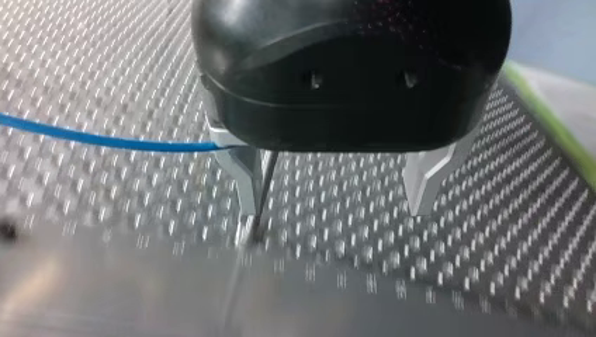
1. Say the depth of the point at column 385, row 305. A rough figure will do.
26 cm
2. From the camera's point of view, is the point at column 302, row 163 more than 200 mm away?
yes
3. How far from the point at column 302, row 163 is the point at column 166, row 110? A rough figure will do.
12 cm
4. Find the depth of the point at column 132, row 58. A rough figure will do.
41 cm
